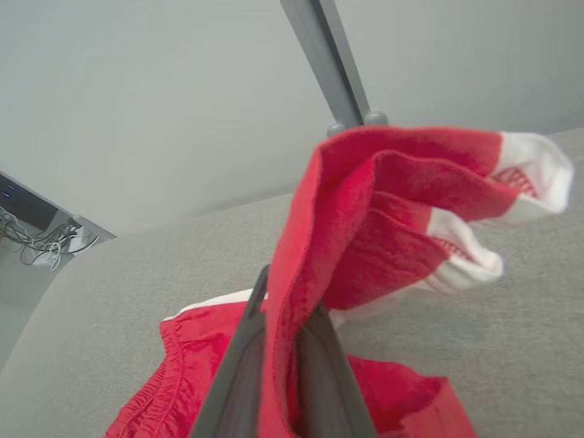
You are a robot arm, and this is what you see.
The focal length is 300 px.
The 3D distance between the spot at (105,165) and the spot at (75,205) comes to 33.0 cm.
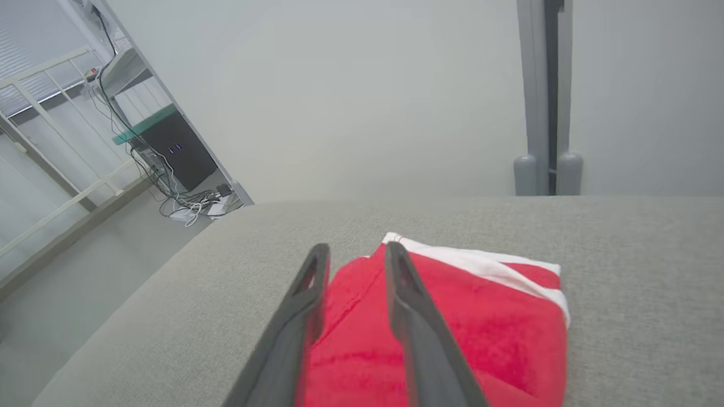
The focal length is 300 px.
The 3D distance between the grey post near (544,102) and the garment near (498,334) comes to 49.0 cm.
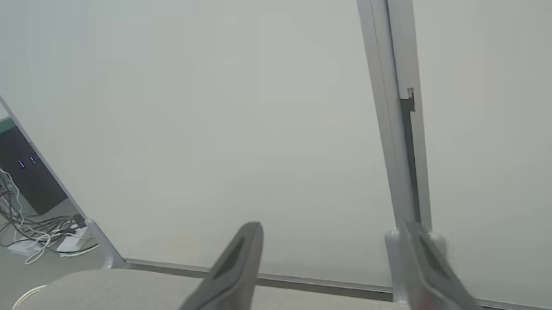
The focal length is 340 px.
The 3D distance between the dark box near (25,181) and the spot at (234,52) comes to 179.0 cm.
